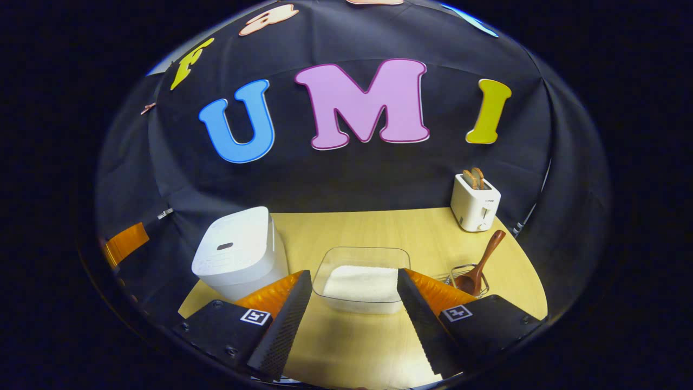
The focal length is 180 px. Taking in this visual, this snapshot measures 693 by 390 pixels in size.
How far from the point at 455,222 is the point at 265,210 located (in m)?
0.67

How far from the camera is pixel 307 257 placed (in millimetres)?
544

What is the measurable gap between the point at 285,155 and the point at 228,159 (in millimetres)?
237

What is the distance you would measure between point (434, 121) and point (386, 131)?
16.0cm

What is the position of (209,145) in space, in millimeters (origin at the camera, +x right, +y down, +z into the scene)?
(-513, -233, 472)

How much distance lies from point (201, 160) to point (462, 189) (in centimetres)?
102.2

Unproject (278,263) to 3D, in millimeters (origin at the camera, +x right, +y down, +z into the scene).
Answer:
(-160, 168, 367)

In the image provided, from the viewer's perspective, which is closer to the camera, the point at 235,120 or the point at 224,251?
the point at 224,251

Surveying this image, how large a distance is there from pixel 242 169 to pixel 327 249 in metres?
0.46

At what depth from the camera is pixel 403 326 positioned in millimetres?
267

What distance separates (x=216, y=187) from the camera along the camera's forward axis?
636 millimetres

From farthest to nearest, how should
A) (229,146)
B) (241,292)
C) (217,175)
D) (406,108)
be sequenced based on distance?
(217,175) → (229,146) → (406,108) → (241,292)

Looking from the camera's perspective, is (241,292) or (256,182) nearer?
(241,292)

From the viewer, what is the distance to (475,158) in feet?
1.71

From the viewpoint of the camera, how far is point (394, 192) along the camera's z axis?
25.70 inches

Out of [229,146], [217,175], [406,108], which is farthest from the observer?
[217,175]

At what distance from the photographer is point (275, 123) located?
45.3 cm

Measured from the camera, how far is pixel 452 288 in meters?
0.09

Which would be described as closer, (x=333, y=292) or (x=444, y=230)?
(x=333, y=292)

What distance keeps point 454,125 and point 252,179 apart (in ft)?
2.48

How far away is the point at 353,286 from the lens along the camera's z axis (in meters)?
0.37

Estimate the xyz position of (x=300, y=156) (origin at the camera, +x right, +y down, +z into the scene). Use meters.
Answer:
(-0.152, -0.162, 0.543)

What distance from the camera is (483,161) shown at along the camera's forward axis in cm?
51.9
